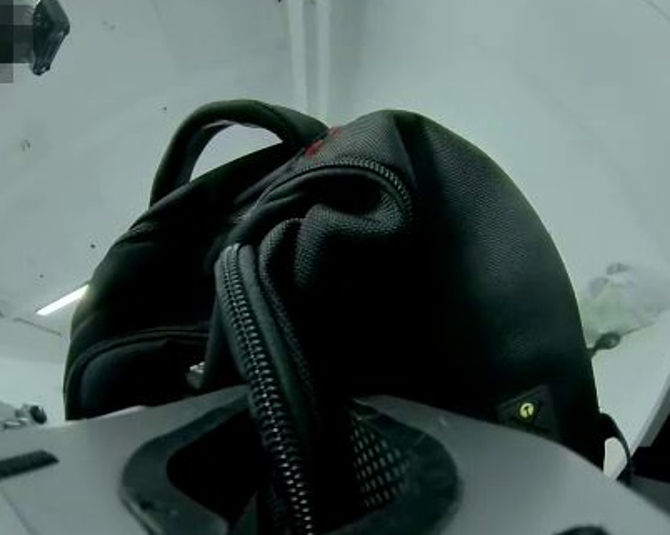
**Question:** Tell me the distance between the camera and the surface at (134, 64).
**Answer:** 1.20m.

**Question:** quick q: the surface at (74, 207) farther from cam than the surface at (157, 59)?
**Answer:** Yes.

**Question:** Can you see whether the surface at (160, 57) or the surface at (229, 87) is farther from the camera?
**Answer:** The surface at (229, 87).

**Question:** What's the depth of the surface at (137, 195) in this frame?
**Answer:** 2.21m.

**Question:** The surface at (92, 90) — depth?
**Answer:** 1.15m.

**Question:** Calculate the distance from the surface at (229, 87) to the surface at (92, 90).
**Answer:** 1.13m.

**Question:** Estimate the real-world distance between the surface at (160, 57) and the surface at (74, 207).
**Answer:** 1.85m.

